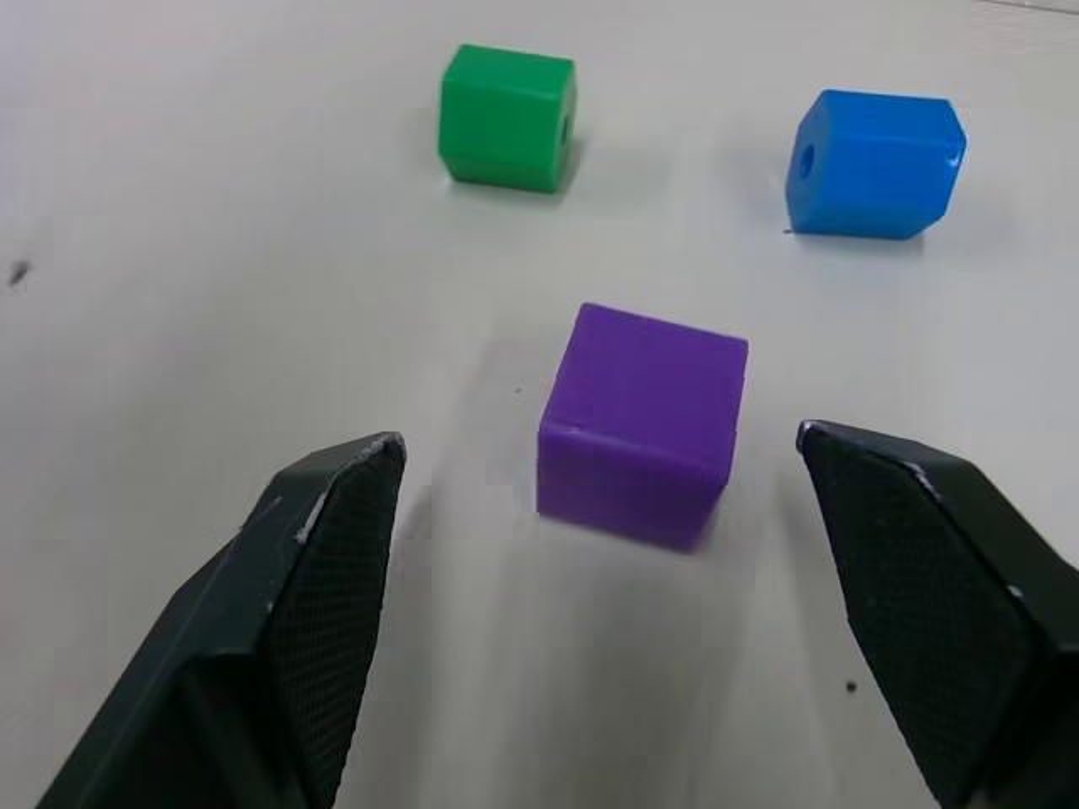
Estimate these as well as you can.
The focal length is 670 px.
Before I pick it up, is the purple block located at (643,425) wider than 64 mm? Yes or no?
No.
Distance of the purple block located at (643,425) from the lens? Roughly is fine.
The depth is 10 cm.
